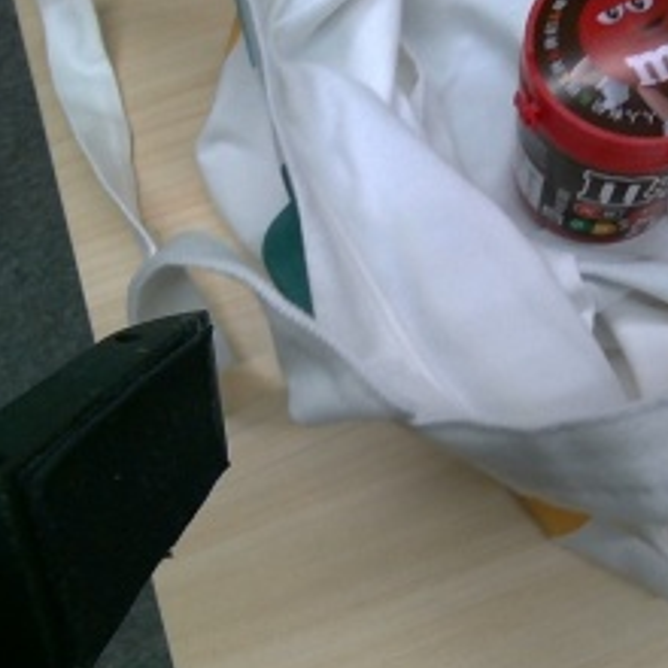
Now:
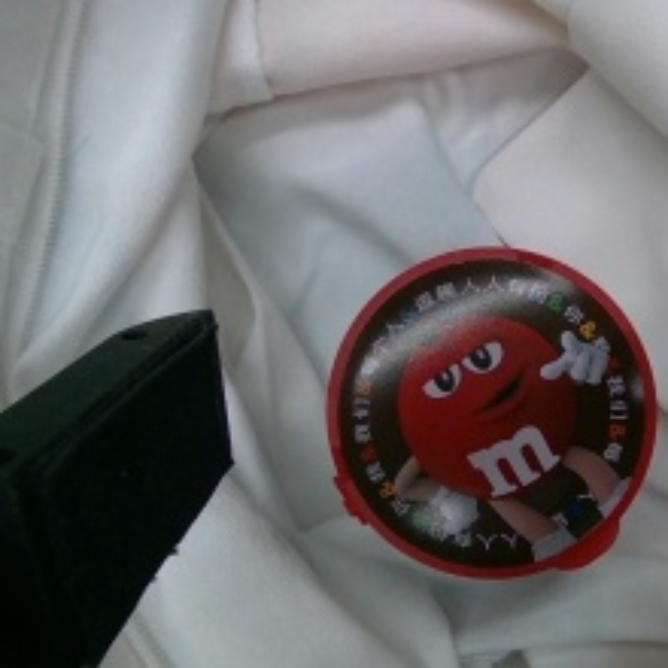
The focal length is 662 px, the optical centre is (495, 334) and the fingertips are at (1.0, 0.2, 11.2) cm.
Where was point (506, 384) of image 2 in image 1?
[653, 20]
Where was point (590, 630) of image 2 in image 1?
out of view
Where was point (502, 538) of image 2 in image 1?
[643, 115]
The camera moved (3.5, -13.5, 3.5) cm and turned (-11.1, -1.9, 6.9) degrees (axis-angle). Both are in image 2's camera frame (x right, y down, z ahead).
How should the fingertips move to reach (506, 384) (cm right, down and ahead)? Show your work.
In image 1: (653, 20)
Lens distortion: small
Corrected for the turn = (653, 20) rotated by (11.1, 1.9, -6.9) degrees = (645, -180)
Shift in y = -180 − 384 = -564 px
Pixels from centre = -180 − 334 = -514 px
Depth = (focal length × move down − pixels from centre × move ahead) / shift = (662 × (-13.5) − (-514) × 3.5) / (-564) = (-8937 − (-1799)) / (-564) = -7138 / (-564) = 12.7 cm
Right of the camera = (x − centre x) × depth / focal length = (506 − 495) × 12.7 / 662 = 0.2 cm
Down from the camera = (y − centre y) × depth / focal length = (384 − 334) × 12.7 / 662 = 1.0 cm
Offset = (right, down, depth) − fingertips = (0.2, 1.0, 12.7) − (1.0, 0.2, 11.2) = (-0.8, 0.8, 1.5) cm
Between the fingers? maybe
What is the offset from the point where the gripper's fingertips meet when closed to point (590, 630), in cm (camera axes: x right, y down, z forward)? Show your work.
In image 1: out of view, so can't triangulate
Estimated depth ≈ 16.5 cm
Right of the camera = (x − centre x) × depth / focal length = (590 − 495) × 16.5 / 662 = 2.4 cm
Down from the camera = (y − centre y) × depth / focal length = (630 − 334) × 16.5 / 662 = 7.4 cm
Offset = (right, down, depth) − fingertips = (2.4, 7.4, 16.5) − (1.0, 0.2, 11.2) = (1.4, 7.2, 5.3) cm
Between the fingers? no
